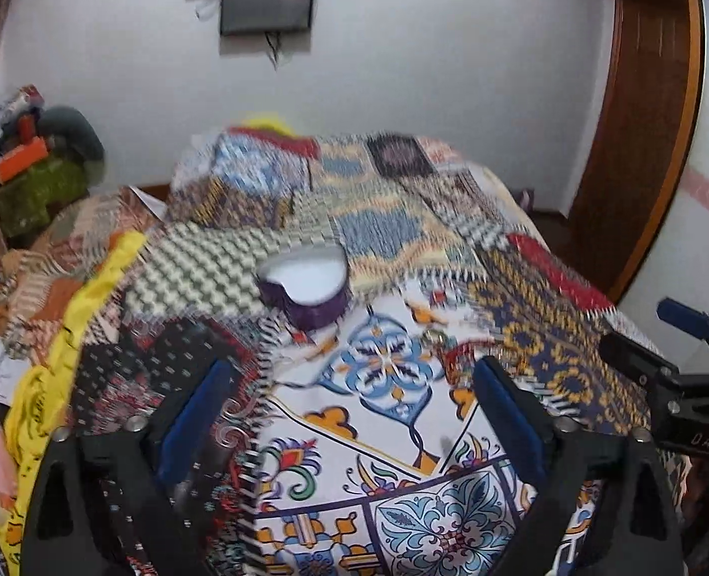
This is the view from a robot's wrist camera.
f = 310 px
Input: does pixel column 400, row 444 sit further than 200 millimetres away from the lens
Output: nope
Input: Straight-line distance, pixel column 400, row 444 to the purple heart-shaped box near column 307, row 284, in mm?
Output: 190 millimetres
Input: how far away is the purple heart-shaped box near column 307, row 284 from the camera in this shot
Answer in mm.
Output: 306 millimetres
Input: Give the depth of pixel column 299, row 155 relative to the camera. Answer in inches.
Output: 27.6 inches
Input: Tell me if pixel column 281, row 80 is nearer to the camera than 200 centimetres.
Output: yep
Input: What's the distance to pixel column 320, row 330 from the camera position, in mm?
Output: 289 millimetres
